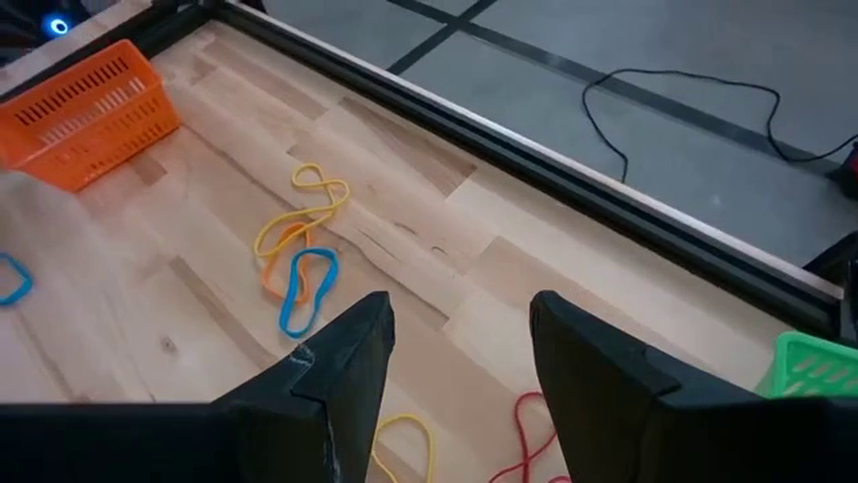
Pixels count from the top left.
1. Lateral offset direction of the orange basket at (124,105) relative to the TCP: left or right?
Left, no doubt.
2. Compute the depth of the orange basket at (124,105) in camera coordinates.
40.5 cm.
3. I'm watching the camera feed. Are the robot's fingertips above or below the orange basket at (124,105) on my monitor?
The robot's fingertips appear below the orange basket at (124,105) in the 2D image.
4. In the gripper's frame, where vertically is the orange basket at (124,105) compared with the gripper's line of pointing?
Looks like 3.1 cm up.
